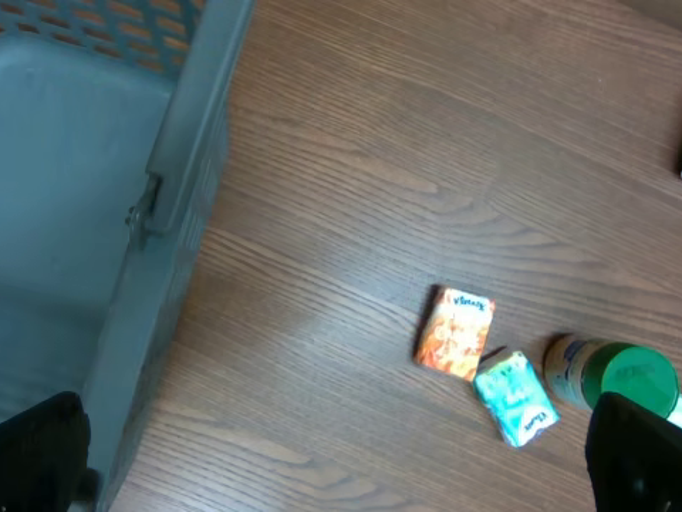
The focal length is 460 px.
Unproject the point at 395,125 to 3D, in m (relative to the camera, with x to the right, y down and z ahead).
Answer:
(0.052, -0.126, 0.450)

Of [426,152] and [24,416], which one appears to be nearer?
[24,416]

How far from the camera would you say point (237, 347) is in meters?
0.422

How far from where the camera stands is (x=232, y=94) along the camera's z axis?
433 mm

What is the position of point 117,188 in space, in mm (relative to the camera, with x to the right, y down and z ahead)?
(-193, -58, 387)

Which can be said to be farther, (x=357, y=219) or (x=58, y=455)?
(x=357, y=219)

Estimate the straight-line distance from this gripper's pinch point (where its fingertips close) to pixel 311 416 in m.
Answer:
0.353

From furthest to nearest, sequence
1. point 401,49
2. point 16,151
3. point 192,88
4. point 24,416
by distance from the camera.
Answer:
point 401,49, point 16,151, point 192,88, point 24,416

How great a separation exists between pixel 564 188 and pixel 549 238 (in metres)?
0.052

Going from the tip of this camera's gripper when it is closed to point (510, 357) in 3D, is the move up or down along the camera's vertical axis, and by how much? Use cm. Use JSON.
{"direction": "down", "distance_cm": 5.8}

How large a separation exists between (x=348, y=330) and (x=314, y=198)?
12.9cm

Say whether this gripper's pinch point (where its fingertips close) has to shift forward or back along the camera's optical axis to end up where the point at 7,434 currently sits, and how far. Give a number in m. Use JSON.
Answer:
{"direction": "back", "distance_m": 0.024}

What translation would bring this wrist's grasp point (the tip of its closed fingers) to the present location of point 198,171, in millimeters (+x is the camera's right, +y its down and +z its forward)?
(-43, -63, 62)

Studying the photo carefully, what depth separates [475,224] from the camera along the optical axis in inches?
17.91

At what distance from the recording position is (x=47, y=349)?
0.375m

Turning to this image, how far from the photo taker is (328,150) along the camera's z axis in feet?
1.447

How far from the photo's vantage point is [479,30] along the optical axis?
1.524 ft

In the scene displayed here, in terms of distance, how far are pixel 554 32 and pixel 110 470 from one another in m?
0.528

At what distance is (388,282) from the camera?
0.442 m

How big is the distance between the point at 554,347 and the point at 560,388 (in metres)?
0.040

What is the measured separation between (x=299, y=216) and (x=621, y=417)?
1.223ft

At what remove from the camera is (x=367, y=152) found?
44.6cm

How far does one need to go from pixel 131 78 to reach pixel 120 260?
15.9 cm

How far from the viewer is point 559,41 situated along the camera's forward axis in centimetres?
47.4

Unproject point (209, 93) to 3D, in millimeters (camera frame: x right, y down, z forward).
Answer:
(-45, -55, 155)

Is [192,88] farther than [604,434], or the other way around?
[192,88]

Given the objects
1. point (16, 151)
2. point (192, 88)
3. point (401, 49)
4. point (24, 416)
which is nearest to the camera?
point (24, 416)
